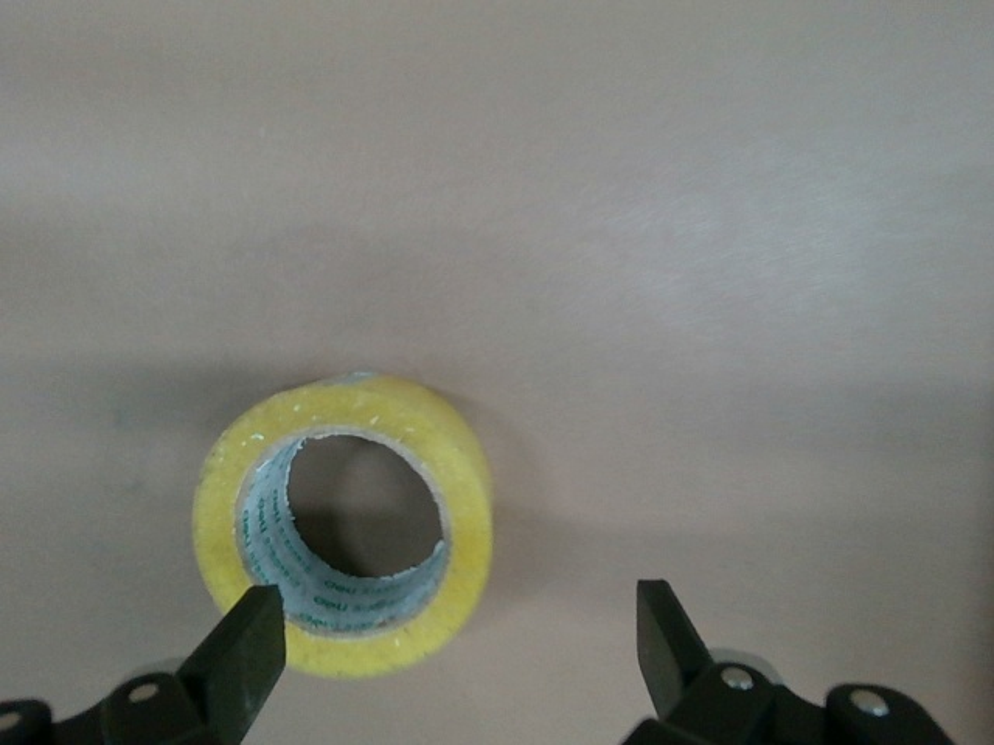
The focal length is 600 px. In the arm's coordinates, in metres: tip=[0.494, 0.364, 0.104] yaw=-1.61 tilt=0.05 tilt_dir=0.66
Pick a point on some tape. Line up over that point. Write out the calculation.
Tape: pixel (353, 627)
Spot straight below the gripper: (474, 526)
Error right in the picture ≈ -0.047 m
Error up in the picture ≈ -0.042 m
Picture right, in the arm's axes = (cos(yaw), sin(yaw)) = (cos(-1.61), sin(-1.61)) = (-0.039, -0.999)
Picture up, in the arm's axes = (-sin(yaw), cos(yaw)) = (0.999, -0.039)
Move = error right × picture right + error up × picture up = -0.047 × (-0.039, -0.999) + (-0.042) × (0.999, -0.039) = (-0.040, 0.049) m
Target = tip + move = (0.494, 0.364) + (-0.040, 0.049) = (0.454, 0.413) m
Distance to move = √((-0.040)² + 0.049²) = 0.063 m
Lined up before the move (within 0.02 m)? 0.063 ≥ 0.02, so no
